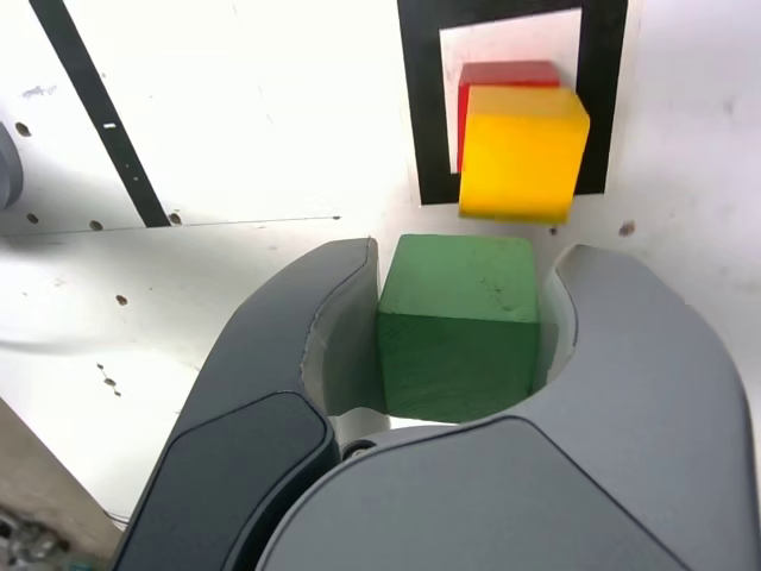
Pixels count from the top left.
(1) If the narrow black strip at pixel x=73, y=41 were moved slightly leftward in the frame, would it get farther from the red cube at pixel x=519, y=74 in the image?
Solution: Yes
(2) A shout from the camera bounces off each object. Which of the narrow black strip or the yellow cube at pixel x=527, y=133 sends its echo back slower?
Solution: The narrow black strip
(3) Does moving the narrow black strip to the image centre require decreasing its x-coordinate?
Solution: No
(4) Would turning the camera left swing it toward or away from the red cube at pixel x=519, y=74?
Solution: Away from
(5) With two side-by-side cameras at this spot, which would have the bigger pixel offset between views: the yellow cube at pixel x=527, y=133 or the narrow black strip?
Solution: The yellow cube
